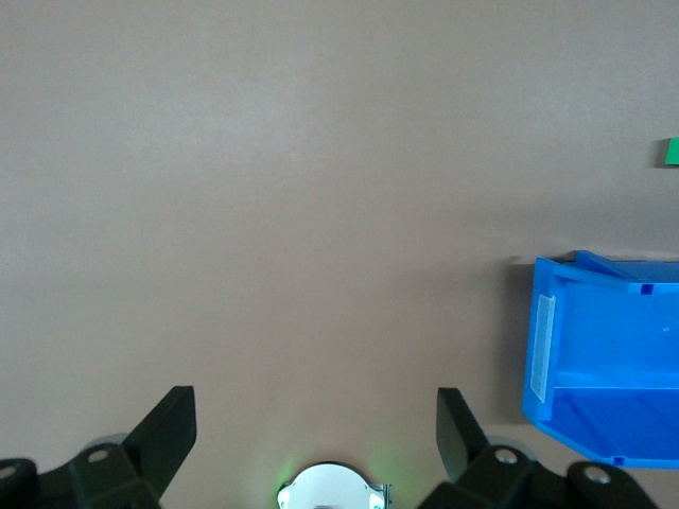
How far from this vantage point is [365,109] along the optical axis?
569 millimetres

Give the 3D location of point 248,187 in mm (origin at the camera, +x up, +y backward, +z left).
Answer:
(107, -610, 139)

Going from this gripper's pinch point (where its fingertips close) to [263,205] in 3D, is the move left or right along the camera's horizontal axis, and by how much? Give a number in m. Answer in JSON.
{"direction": "left", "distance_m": 0.107}

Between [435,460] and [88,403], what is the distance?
2.030 ft

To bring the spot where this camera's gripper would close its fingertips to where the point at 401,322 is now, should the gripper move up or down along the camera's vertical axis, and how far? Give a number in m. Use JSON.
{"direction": "down", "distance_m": 0.037}

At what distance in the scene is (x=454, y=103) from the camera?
0.56 metres

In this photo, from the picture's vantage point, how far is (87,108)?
0.60m

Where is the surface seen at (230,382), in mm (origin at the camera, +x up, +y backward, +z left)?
(-208, -691, 188)

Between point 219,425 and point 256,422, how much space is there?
0.07m

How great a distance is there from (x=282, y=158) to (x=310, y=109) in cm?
7.9

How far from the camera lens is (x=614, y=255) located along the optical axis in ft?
1.92

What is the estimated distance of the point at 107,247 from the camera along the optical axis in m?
0.65

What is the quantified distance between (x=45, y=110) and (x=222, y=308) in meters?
0.40

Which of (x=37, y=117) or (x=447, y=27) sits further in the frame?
(x=37, y=117)

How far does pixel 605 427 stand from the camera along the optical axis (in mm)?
568

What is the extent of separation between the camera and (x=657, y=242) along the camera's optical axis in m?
0.57

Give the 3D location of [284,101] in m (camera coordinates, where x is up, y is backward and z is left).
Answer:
(0.222, -0.576, 0.081)

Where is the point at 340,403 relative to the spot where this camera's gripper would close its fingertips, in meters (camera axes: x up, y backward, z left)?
(-0.178, -0.518, -0.006)

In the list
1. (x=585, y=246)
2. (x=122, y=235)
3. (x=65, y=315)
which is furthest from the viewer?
(x=65, y=315)

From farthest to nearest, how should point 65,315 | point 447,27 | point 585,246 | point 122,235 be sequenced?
point 65,315 → point 122,235 → point 585,246 → point 447,27

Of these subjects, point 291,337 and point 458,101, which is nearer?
point 458,101

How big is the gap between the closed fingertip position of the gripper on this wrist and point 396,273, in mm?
467

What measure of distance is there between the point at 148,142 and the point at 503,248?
0.55 meters

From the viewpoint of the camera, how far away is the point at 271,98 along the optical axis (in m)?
0.58

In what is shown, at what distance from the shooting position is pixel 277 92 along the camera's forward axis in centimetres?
57.4

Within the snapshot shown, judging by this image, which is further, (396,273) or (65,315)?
(65,315)

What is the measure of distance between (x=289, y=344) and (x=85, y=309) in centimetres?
35.0
